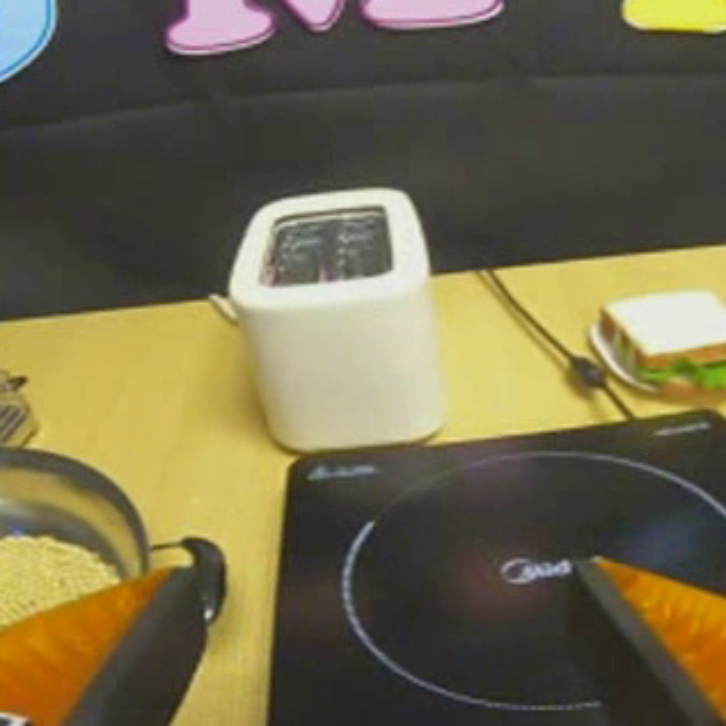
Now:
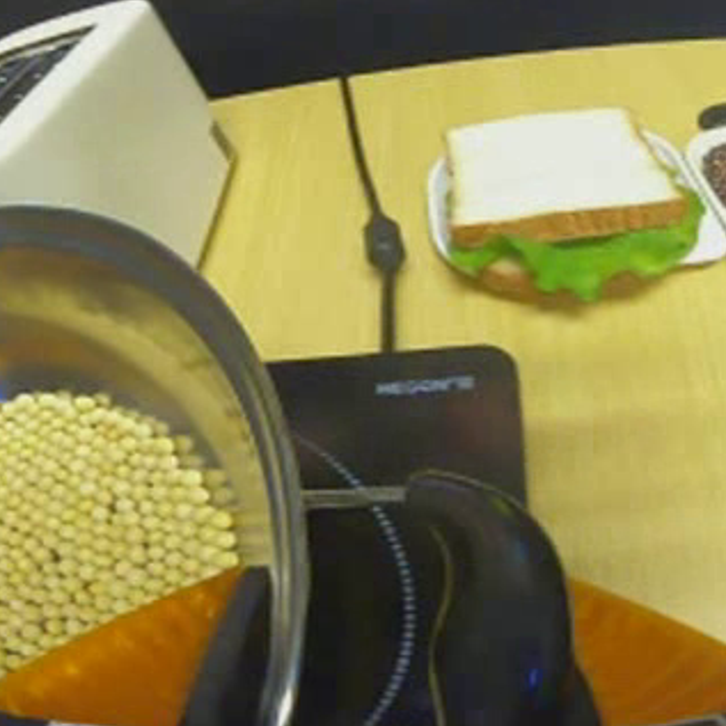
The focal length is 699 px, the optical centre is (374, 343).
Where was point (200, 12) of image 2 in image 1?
hidden
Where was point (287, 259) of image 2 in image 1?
[508, 386]
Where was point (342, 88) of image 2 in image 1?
[489, 277]
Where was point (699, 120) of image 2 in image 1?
out of view
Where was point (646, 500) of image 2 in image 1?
out of view
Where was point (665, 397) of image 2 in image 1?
out of view
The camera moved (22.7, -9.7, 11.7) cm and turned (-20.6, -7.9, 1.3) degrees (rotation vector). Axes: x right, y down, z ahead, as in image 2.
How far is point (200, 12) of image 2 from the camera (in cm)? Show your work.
In image 1: hidden, so can't triangulate
Depth by eye ≈ 58.3 cm
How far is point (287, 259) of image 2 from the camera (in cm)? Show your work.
In image 1: (508, 386)
Lens distortion: too large to triangulate
Depth by eye ≈ 36.0 cm
